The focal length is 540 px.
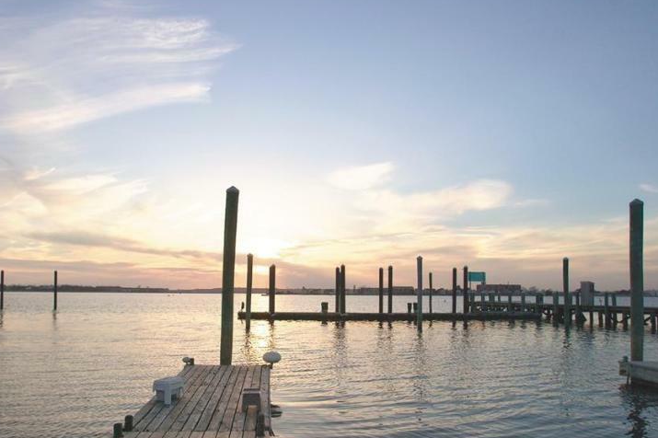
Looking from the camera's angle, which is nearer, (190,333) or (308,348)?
(308,348)

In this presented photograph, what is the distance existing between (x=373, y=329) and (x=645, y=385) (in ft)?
84.9

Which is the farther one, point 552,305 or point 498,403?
point 552,305

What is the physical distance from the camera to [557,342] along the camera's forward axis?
1338 inches

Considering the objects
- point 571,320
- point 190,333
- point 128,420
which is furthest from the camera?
point 571,320

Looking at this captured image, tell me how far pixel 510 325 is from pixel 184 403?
4271 cm

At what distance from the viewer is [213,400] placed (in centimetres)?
1150

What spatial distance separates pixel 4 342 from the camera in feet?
99.3

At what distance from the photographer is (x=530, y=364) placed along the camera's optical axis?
77.9 feet

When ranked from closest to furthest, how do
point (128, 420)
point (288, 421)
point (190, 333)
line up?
point (128, 420), point (288, 421), point (190, 333)

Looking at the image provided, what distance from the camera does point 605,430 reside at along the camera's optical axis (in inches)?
498

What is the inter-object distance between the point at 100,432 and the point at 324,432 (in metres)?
5.18

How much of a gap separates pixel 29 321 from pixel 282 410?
146ft

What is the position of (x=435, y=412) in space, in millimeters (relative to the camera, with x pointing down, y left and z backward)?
(5239, -2826, -14030)

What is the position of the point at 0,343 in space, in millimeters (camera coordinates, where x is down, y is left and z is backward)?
(7402, 19321, -29642)

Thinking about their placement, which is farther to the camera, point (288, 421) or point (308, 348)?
point (308, 348)

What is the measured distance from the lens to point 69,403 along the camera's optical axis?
14710 millimetres

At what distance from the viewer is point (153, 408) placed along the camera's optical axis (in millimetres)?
10454

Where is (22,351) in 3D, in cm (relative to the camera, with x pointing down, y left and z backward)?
(697, 1592, -2622)

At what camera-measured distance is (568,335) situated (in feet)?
128

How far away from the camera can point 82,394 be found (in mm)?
16066

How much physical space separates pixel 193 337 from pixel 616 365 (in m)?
27.8

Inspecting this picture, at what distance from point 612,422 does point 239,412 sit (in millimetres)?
9442
